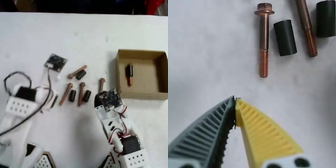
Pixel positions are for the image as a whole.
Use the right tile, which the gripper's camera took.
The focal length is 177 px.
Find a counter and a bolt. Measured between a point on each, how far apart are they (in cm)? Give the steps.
Counter: pixel (173, 38), depth ≈ 20.2 cm
Bolt: pixel (264, 38), depth ≈ 18.5 cm
Difference in the image plane ≈ 10.1 cm
Depth difference = 20.2 - 18.5 = 1.7 cm
Total distance = √(difference in the image plane² + depth difference²) = √(10.1² + 1.7²) = 10.2 cm
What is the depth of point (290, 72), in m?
0.196
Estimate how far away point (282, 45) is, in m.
0.181
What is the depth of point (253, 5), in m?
0.192
